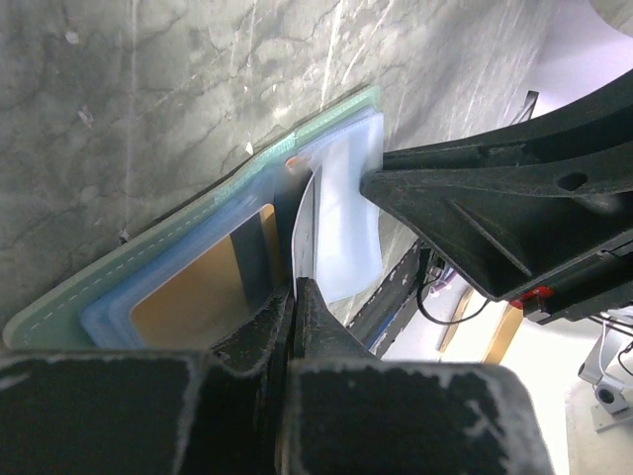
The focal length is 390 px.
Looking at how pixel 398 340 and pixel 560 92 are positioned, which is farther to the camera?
pixel 560 92

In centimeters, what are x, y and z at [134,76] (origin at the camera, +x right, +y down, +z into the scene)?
(-4.1, -3.7, 8.7)

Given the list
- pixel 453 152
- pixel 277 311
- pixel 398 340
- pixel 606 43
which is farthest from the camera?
pixel 606 43

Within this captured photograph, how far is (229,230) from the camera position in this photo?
12.0 centimetres

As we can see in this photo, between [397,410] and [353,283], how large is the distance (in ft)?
0.560

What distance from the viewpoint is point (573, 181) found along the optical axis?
134 millimetres

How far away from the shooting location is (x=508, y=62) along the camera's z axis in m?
0.369

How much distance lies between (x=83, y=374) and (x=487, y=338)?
0.941m

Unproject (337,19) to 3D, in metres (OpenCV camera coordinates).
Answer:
(0.008, -0.079, 0.137)

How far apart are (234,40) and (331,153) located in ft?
0.208

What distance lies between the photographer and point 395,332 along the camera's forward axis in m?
0.382

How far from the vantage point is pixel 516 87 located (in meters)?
0.447

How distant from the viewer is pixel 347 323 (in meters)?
0.268

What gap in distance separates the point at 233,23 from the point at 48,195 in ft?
0.208

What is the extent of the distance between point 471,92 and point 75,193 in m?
0.299

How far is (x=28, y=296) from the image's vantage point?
0.086m

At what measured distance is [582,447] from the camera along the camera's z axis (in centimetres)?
69.2

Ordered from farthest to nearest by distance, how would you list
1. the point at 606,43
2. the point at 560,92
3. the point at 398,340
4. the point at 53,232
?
1. the point at 560,92
2. the point at 606,43
3. the point at 398,340
4. the point at 53,232

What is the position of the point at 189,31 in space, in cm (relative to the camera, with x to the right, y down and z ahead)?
(-3.1, -5.1, 9.3)

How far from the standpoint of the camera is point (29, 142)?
7.5cm

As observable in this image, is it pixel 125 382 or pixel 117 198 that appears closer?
pixel 125 382

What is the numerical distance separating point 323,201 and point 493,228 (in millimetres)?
72
